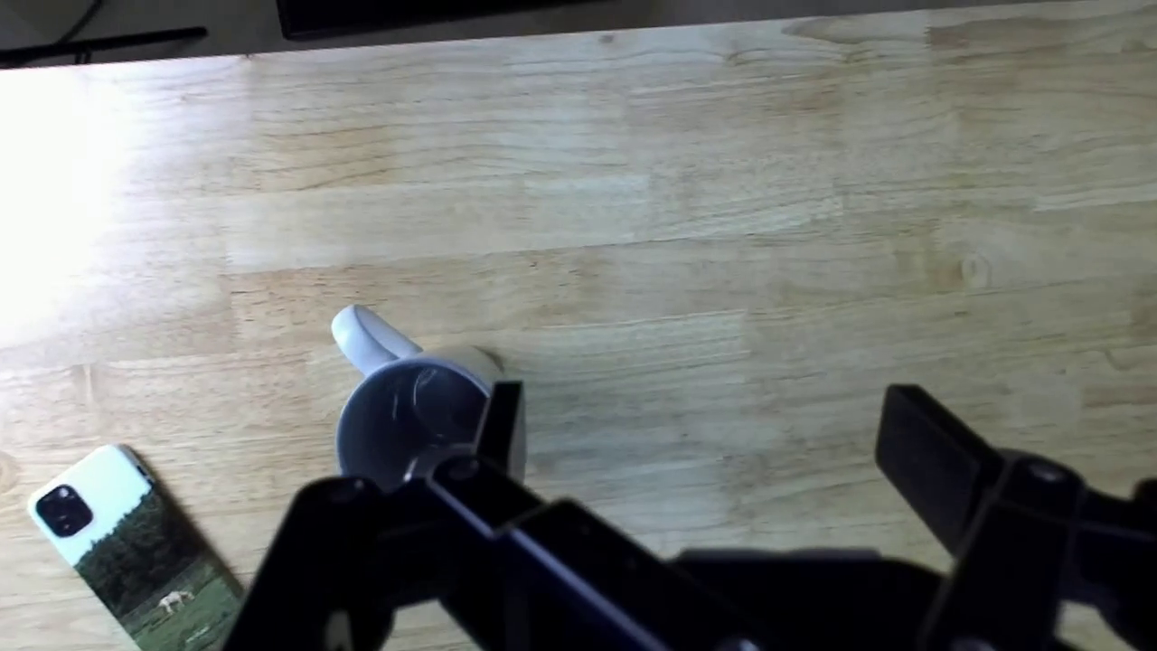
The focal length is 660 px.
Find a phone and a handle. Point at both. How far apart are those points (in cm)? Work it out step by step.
Phone: pixel (118, 530), depth ≈ 44.0 cm
Handle: pixel (371, 344), depth ≈ 34.3 cm
Gap in the image plane ≈ 23.4 cm
Depth gap = 44.0 − 34.3 = 9.7 cm
Total distance = √(gap in the image plane² + depth gap²) = √(23.4² + 9.7²) = 25.3 cm
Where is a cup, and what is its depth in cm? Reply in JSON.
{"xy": [411, 414], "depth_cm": 43.6}
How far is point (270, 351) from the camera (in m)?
0.44
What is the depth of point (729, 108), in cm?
44.5
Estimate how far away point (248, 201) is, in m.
0.43
